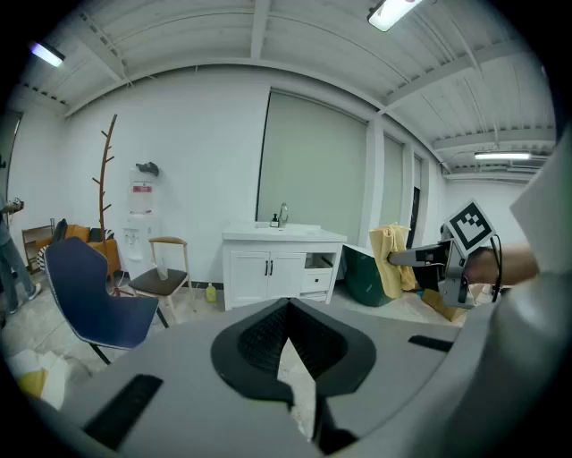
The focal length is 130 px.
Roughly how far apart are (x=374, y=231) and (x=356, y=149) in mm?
2060

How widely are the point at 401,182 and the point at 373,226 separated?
1261 mm

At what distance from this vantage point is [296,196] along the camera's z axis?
1.578 metres

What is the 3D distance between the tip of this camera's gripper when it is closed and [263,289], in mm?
1036

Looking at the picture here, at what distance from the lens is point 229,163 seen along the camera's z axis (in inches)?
48.66

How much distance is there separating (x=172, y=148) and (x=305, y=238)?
5.371 feet

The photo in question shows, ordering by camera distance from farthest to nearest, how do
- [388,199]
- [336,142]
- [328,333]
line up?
1. [388,199]
2. [336,142]
3. [328,333]

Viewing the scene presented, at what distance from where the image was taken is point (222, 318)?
0.070m

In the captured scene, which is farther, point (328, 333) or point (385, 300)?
point (385, 300)

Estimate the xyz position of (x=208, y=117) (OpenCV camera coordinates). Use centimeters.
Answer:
(-82.4, -120.3, 108.2)

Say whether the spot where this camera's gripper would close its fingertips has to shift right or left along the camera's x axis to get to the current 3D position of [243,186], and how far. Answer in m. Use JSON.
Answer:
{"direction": "left", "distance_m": 0.438}

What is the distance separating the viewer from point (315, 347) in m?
0.070

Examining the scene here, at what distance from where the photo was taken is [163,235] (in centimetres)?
117.8

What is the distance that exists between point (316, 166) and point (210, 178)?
1.240 m

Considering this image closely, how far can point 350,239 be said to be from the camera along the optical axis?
189.3cm

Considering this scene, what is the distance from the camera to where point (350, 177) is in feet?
5.680

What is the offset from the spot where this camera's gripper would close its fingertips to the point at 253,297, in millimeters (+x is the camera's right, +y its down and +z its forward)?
(-272, 503, 913)

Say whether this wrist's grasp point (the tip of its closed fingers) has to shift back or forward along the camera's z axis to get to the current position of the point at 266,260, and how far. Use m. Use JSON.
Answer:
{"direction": "forward", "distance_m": 0.889}

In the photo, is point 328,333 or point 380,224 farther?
point 380,224

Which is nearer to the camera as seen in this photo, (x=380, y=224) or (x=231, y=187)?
(x=231, y=187)

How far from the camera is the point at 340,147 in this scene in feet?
5.316

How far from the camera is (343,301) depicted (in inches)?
56.58

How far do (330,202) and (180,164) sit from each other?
1812 mm

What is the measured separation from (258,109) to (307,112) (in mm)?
664

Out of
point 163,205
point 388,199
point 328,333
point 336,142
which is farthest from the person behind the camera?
point 388,199

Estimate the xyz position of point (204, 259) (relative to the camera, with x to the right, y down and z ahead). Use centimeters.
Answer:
(-89.6, 33.3, 133.8)

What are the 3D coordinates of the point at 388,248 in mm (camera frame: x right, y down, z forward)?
(193, 35, 217)
